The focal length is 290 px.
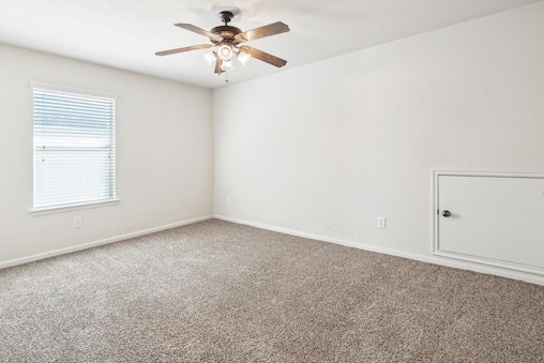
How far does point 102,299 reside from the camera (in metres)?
2.46

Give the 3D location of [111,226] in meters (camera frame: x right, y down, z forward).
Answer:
(-2.27, 0.62, 4.05)

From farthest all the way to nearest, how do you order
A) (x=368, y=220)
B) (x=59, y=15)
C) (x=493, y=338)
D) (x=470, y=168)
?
(x=368, y=220)
(x=470, y=168)
(x=59, y=15)
(x=493, y=338)

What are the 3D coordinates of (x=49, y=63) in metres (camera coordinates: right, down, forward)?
(-2.70, -1.44, 3.31)

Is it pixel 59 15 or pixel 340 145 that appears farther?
pixel 340 145

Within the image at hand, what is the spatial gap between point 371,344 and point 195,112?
4350 millimetres

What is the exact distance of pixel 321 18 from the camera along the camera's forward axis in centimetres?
271

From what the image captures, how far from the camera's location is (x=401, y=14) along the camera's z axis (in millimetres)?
2684

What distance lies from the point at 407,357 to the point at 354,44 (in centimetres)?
309

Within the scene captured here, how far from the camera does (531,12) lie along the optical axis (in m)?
2.61

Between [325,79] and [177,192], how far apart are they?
2.97 m

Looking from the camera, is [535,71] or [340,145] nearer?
[535,71]

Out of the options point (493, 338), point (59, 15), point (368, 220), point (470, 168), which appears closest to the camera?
point (493, 338)

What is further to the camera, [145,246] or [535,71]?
[145,246]

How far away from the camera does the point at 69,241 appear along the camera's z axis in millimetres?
3618

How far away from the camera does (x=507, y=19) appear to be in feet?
8.92

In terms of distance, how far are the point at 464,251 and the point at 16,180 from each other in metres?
4.88

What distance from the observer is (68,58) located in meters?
3.47

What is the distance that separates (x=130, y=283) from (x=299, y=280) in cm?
161

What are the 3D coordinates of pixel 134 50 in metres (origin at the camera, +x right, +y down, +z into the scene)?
(-1.65, -1.57, 3.31)

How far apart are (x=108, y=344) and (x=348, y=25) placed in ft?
10.9

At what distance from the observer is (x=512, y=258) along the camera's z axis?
2.87 metres

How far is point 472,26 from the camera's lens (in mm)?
2872
